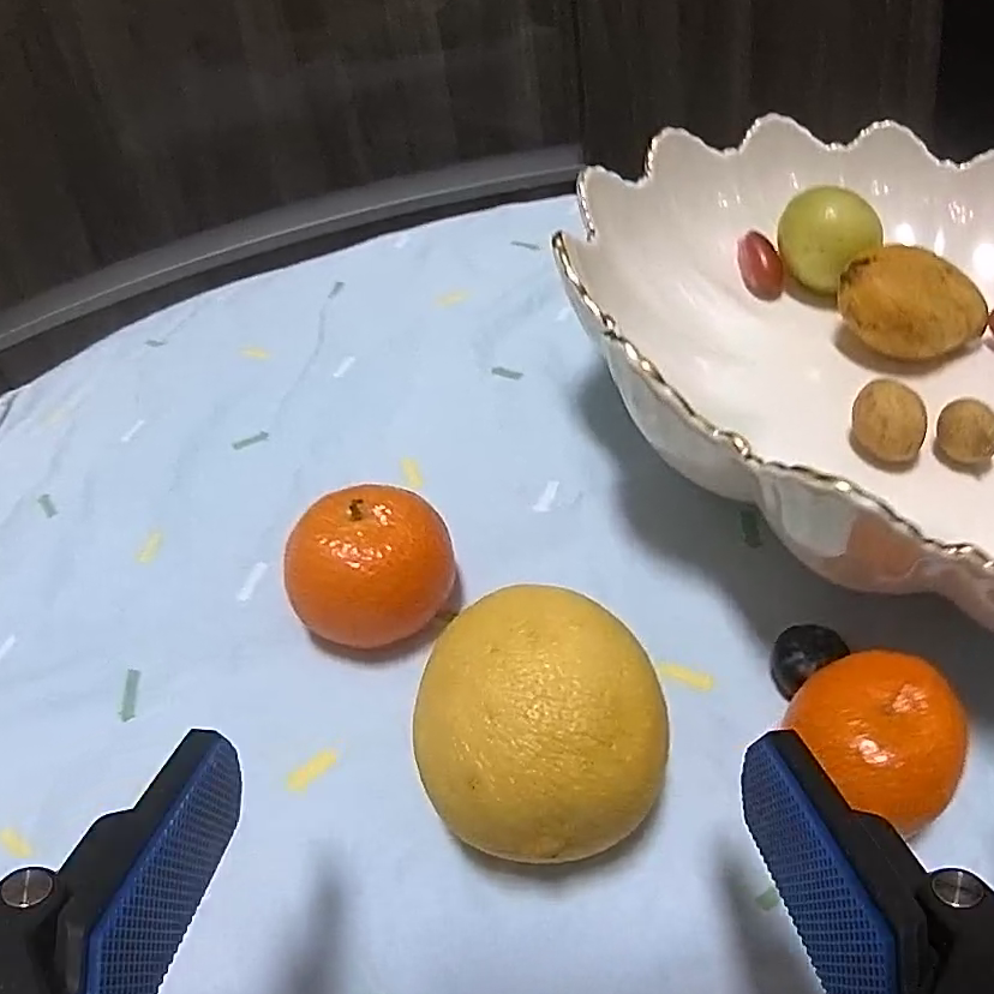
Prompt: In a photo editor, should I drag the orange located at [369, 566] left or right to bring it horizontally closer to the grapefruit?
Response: Right

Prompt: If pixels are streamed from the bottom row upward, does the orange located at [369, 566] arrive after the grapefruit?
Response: Yes

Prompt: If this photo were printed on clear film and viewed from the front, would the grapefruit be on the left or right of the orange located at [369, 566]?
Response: Right

